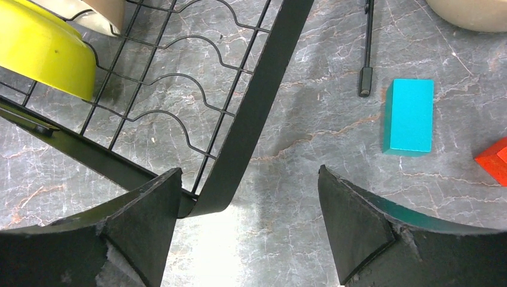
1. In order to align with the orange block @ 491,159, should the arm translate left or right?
Right
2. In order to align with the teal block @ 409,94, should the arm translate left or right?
Right
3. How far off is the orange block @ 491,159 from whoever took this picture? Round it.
About 16 centimetres
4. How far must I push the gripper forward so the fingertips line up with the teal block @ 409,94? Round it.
About 5 centimetres
